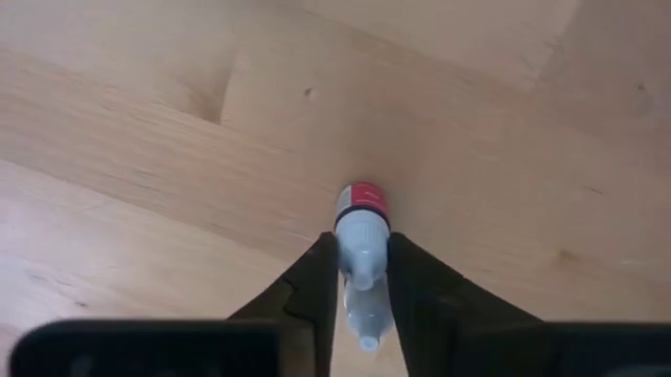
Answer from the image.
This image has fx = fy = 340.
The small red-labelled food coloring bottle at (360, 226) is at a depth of ten centimetres.
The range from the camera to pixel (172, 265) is fifteen centimetres.
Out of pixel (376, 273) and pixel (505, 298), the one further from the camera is pixel (505, 298).
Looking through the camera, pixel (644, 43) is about ten centimetres away.
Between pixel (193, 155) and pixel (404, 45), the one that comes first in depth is pixel (404, 45).
